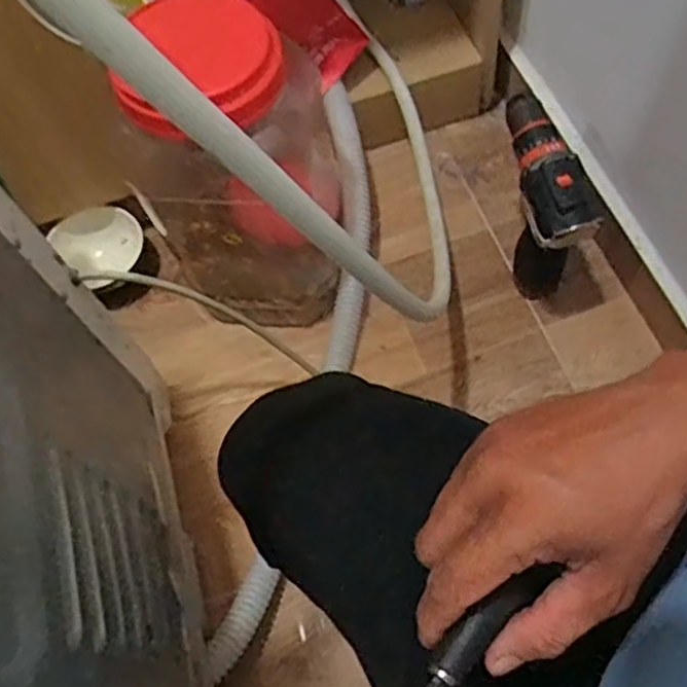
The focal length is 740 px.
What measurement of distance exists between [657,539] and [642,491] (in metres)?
0.024

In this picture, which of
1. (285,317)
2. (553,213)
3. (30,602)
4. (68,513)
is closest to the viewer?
(30,602)

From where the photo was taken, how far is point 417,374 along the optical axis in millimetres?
845

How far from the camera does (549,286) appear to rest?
884mm

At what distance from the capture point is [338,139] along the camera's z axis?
0.839 metres

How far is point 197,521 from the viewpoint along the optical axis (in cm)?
78.8

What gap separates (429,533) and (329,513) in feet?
0.861

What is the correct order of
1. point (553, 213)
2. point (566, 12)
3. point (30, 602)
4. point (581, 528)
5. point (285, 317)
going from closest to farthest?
point (581, 528) < point (30, 602) < point (553, 213) < point (285, 317) < point (566, 12)

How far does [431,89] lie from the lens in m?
0.977

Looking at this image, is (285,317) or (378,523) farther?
(285,317)

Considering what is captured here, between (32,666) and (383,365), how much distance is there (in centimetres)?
54.3

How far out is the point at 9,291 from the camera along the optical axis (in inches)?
18.73

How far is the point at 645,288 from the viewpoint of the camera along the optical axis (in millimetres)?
806

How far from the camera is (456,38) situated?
3.130 feet

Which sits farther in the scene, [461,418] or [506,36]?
[506,36]

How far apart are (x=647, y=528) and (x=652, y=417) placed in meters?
0.046

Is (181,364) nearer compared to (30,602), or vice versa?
(30,602)

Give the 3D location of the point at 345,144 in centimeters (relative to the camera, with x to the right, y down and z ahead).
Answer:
(0.5, -22.2, 84.5)

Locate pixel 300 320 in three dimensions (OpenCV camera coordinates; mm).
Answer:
(-45, -25, 854)

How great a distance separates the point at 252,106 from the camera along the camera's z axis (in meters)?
0.679

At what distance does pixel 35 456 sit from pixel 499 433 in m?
0.254

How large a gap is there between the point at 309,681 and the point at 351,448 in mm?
275

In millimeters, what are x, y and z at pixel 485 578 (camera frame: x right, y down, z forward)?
(56, 92, 284)
